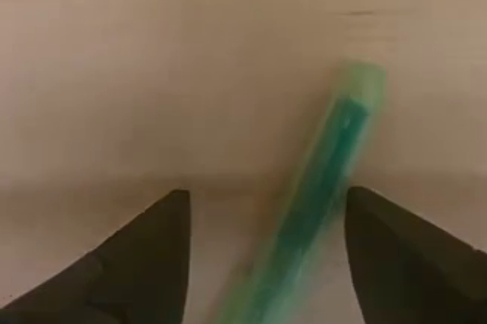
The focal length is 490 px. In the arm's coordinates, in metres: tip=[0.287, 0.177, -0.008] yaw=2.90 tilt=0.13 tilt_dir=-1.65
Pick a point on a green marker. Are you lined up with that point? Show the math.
Green marker: pixel (303, 205)
Going straight down, the gripper lands at: (271, 199)
Offset right in the picture ≈ 0.008 m
Offset up in the picture ≈ -0.001 m
Picture right, in the arm's axes = (cos(yaw), sin(yaw)) = (cos(2.90), sin(2.90)) = (-0.971, 0.239)
Picture up, in the arm's axes = (-sin(yaw), cos(yaw)) = (-0.239, -0.971)
Move = offset right · picture right + offset up · picture up = 0.008 · (-0.971, 0.239) + (-0.001) · (-0.239, -0.971) = (-0.008, 0.003) m
Target = tip + move = (0.287, 0.177) + (-0.008, 0.003) = (0.279, 0.180) m
Distance to move = √((-0.008)² + 0.003²) = 0.009 m
Lined up (within 0.02 m)? 0.009 < 0.02, so yes
